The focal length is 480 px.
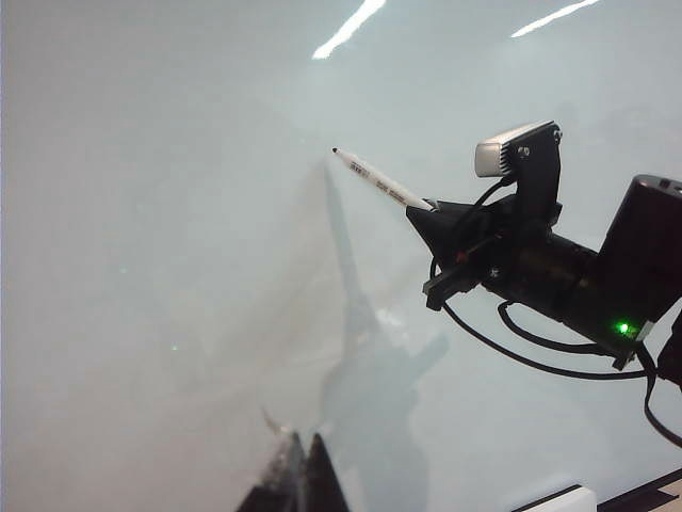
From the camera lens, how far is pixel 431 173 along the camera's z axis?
1.824 ft

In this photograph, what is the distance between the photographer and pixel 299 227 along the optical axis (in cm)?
51.8

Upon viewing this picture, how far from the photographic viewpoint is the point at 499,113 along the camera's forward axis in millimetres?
574

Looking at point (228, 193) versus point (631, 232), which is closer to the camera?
point (631, 232)

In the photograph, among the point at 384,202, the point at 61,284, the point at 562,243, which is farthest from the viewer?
the point at 384,202

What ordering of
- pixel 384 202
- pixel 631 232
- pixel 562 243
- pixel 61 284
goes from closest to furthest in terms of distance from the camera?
pixel 631 232 < pixel 562 243 < pixel 61 284 < pixel 384 202

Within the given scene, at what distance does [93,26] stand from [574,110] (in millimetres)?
539

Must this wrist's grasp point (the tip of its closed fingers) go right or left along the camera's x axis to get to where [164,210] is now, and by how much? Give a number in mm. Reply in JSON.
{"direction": "left", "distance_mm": 172}

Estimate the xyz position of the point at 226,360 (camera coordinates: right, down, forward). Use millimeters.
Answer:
(-130, 108, 509)

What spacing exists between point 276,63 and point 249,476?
1.439 ft

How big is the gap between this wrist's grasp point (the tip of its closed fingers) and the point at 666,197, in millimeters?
279

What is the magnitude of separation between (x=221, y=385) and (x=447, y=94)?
40.6 cm

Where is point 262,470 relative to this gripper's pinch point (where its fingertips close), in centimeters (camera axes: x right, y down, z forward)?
(-8.7, 19.7, 43.9)

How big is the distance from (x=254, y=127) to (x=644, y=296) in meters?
0.372

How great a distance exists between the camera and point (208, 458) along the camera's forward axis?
514 millimetres

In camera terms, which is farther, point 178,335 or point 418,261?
point 418,261

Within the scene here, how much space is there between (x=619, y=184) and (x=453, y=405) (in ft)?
1.188

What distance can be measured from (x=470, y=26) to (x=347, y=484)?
1.792ft

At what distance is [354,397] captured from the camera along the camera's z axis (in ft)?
1.832

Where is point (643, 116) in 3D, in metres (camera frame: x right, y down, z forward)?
(0.385, -0.184, 0.638)

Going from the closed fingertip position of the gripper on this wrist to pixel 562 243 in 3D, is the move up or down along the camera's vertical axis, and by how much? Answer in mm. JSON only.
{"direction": "up", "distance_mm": 47}

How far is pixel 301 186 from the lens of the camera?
0.513m

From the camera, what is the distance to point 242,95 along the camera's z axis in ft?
1.592

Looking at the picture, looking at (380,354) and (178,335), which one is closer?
(178,335)

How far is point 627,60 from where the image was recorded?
0.621 m

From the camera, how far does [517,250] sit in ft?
1.145

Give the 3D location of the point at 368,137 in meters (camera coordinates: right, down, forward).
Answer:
(0.020, -0.132, 0.529)
